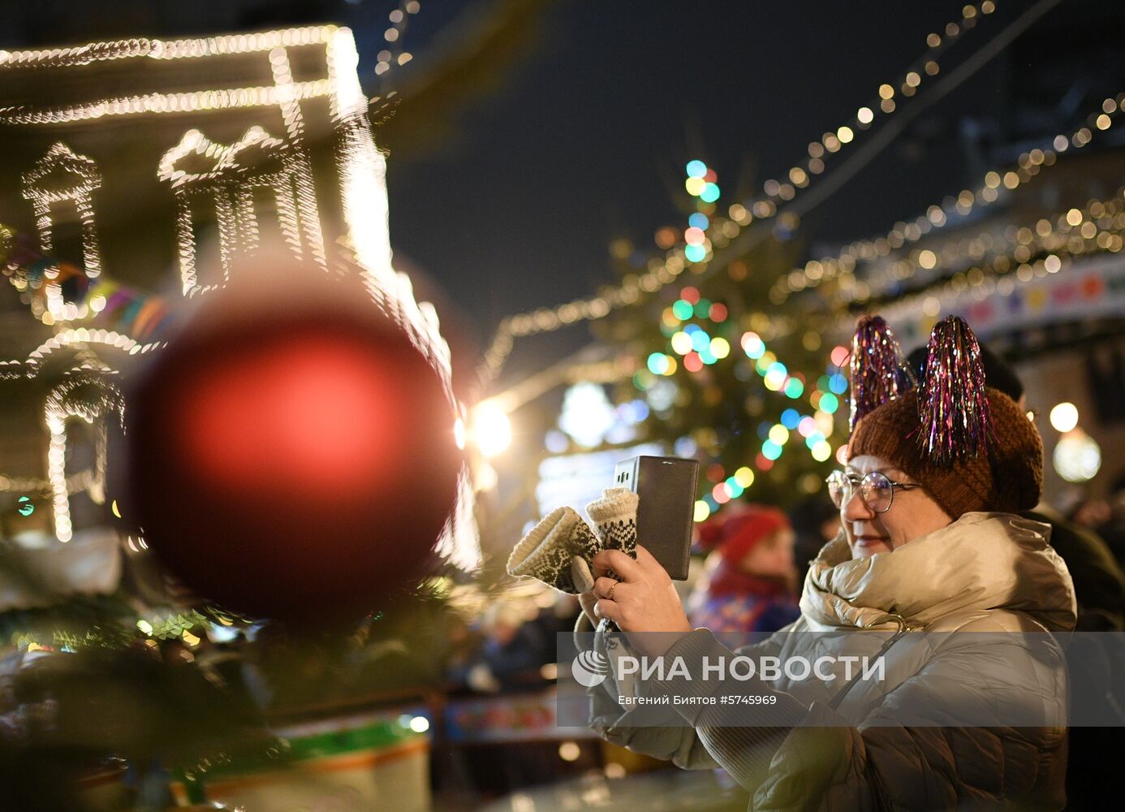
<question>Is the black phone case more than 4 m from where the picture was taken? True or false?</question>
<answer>False.</answer>
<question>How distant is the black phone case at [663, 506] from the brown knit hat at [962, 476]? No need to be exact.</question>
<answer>0.39 m.</answer>
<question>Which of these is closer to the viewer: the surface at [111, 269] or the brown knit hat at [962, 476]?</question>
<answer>The surface at [111, 269].</answer>
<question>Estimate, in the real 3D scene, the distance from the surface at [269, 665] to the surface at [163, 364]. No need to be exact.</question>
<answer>0.24 m.</answer>
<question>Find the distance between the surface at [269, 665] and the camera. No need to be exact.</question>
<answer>1.20 m.</answer>
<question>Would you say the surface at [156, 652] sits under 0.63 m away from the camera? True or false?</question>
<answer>False.</answer>
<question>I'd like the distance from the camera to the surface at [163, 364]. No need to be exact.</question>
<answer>1.20 m.</answer>
